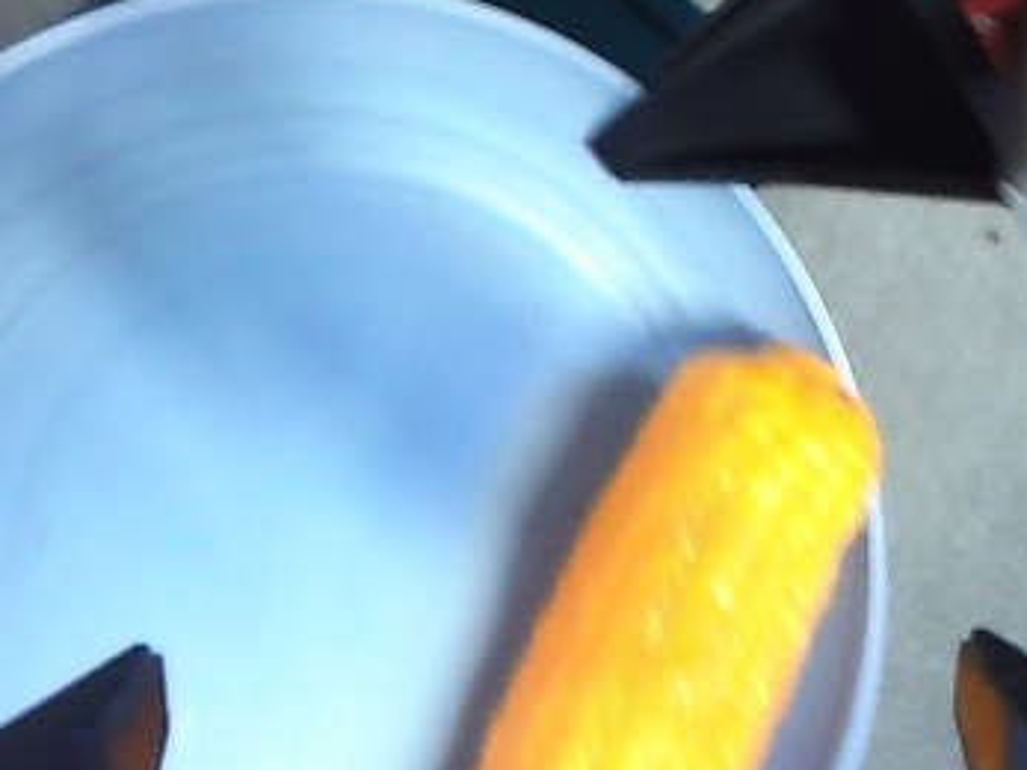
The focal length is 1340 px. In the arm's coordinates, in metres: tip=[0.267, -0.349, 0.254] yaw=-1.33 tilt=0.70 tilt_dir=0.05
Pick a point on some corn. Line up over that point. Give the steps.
Corn: at (646, 697)
Going straight down, the gripper lands at: (433, 758)
Gap right in the image ≈ 0.031 m
Gap up in the image ≈ 0.007 m
Image right, in the arm's axes = (cos(yaw), sin(yaw)) = (cos(-1.33), sin(-1.33)) = (0.238, -0.971)
Image up, in the arm's axes = (-sin(yaw), cos(yaw)) = (0.971, 0.238)
Move = gap right * image right + gap up * image up = 0.031 * (0.238, -0.971) + 0.007 * (0.971, 0.238) = (0.014, -0.028) m
New position = tip + move = (0.267, -0.349) + (0.014, -0.028) = (0.281, -0.377) m
Distance to move = sqrt(0.014^2 + (-0.028)^2) = 0.031 m
Lined up before moving (within 0.02 m)? 0.031 >= 0.02, so no
